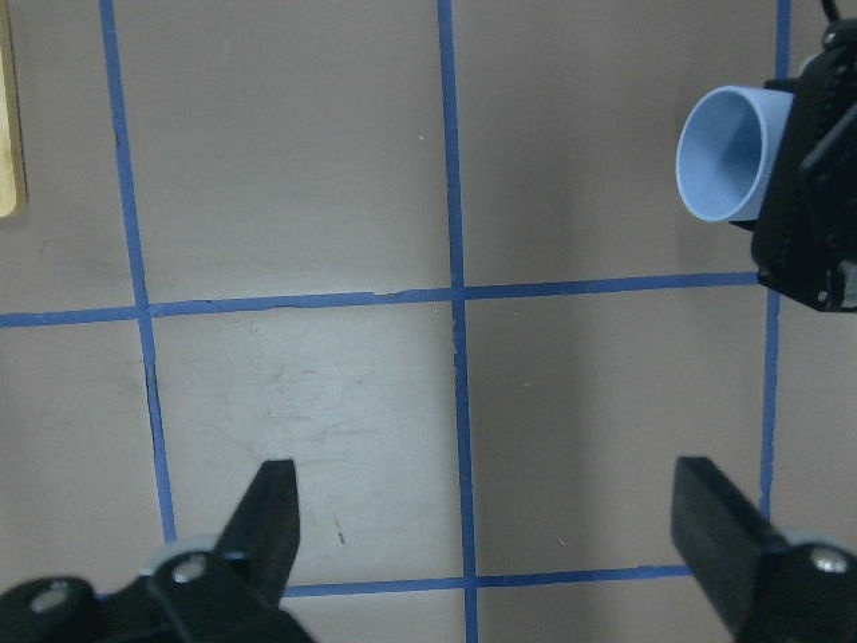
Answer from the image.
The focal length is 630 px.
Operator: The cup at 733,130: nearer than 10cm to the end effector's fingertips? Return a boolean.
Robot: false
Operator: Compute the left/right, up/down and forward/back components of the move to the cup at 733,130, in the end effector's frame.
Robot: right by 15.4cm, up by 10.3cm and forward by 23.4cm
